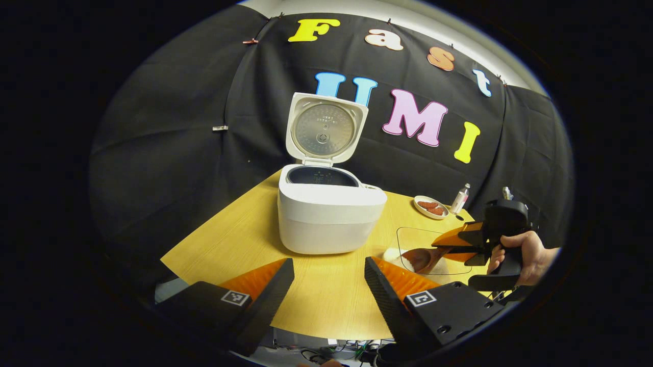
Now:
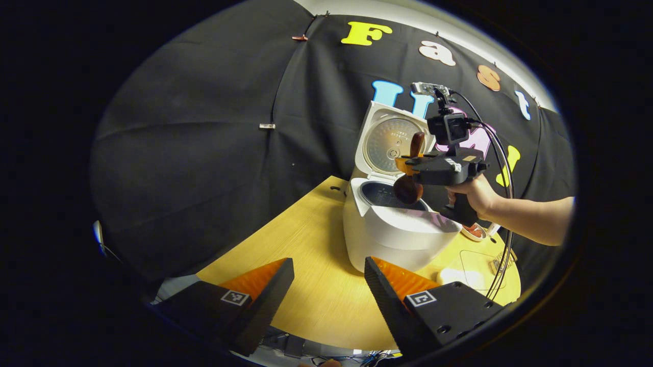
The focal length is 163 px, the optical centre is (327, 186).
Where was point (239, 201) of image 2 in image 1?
[203, 201]
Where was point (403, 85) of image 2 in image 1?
[346, 74]
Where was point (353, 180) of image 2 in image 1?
[285, 166]
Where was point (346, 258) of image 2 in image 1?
[282, 240]
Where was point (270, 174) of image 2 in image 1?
[228, 172]
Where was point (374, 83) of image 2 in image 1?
[317, 76]
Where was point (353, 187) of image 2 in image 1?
[282, 172]
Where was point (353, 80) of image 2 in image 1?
[298, 75]
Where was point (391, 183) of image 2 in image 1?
[326, 167]
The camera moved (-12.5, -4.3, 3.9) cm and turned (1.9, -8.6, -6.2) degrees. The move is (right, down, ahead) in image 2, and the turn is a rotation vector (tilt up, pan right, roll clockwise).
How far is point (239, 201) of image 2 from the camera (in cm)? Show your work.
Match in image 1: (203, 201)
Lens distortion: too large to triangulate
Depth by eye ≈ 83.5 cm
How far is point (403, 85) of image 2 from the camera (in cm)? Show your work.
Match in image 1: (346, 74)
Lens distortion: too large to triangulate
Depth by eye ≈ 64.2 cm
